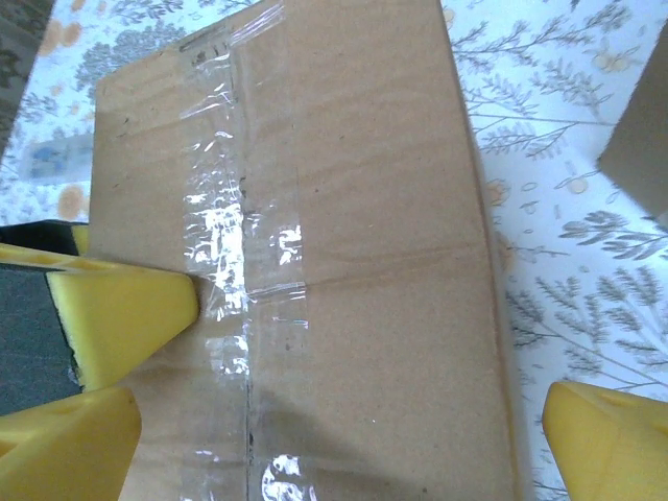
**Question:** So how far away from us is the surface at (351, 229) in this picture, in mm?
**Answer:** 105 mm

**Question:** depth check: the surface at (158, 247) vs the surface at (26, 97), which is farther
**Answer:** the surface at (26, 97)

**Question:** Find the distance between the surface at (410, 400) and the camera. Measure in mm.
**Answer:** 92 mm

